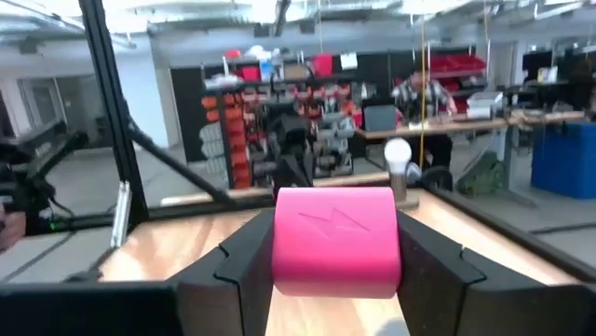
| point (531, 105) z distance from camera | 3.50 meters |
| measured depth of point (487, 43) | 4.22 meters |
| point (13, 172) depth from viewpoint | 0.64 meters |
| point (151, 57)/point (516, 156) farther from lens | point (151, 57) |
| depth to point (280, 239) | 0.09 meters |
| point (531, 105) / point (487, 43) distance | 1.25 meters |
| range to point (429, 66) | 3.81 meters |
| Distance (point (151, 57), point (13, 172)) | 4.18 meters |
